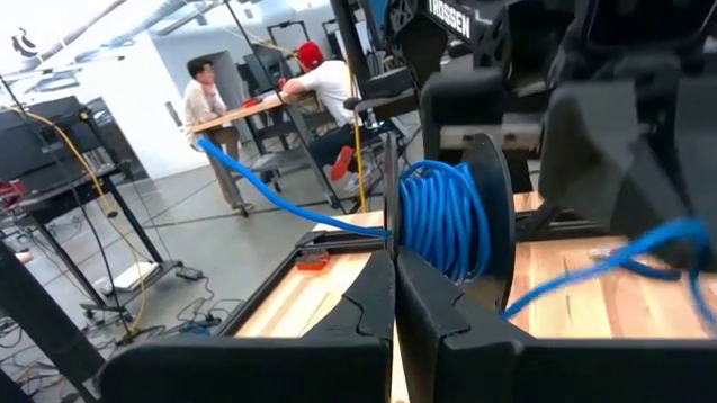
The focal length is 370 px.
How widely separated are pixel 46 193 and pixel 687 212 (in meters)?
2.86

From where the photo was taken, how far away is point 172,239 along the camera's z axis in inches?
153.96

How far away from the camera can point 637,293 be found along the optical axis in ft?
1.50

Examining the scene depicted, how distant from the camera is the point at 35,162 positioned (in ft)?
7.04

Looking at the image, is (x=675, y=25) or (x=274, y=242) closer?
(x=675, y=25)

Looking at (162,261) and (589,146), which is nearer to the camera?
(589,146)

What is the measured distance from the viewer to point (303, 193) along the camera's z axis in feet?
12.43

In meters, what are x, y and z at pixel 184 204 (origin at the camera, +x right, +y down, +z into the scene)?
(-2.359, 0.039, 4.926)

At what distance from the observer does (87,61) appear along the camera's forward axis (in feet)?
16.65

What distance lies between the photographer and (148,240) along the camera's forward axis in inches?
116.56

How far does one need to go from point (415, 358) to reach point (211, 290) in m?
2.80

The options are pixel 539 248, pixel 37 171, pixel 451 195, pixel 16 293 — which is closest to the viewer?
pixel 451 195

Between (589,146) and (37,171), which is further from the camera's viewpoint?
(37,171)

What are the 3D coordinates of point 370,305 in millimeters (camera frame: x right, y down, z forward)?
(2, 20, 69)

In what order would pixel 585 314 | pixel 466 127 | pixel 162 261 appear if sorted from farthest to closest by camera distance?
1. pixel 162 261
2. pixel 585 314
3. pixel 466 127

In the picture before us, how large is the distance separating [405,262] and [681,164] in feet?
0.40

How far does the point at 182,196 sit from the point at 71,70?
2.30 metres

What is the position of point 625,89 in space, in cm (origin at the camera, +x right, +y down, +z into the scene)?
(11.1, -4.7, 15.0)

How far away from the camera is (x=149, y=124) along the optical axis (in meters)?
5.50

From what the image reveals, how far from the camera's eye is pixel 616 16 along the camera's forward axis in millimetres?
152

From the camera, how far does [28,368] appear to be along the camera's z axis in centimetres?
224.4

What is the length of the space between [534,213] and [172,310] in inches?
102.06

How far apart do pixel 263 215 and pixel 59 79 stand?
381.7 centimetres
